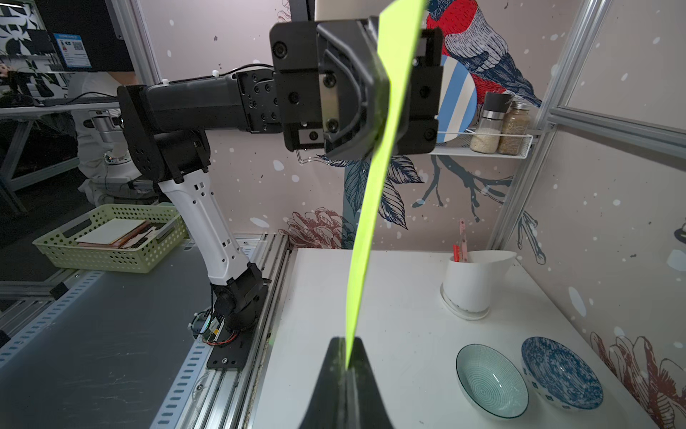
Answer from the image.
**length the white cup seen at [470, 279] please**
6.4 inches.

